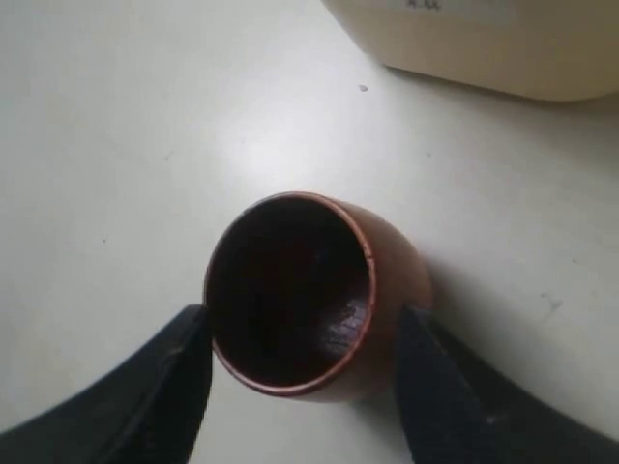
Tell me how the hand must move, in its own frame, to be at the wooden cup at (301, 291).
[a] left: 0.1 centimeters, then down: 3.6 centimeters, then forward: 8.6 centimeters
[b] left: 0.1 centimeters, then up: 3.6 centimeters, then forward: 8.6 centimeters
a
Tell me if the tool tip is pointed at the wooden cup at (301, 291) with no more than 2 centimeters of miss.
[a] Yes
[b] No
b
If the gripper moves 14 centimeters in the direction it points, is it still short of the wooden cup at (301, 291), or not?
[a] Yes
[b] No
b
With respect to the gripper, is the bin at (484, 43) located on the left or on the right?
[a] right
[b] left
a
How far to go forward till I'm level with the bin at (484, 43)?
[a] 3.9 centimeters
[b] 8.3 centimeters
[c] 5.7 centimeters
b
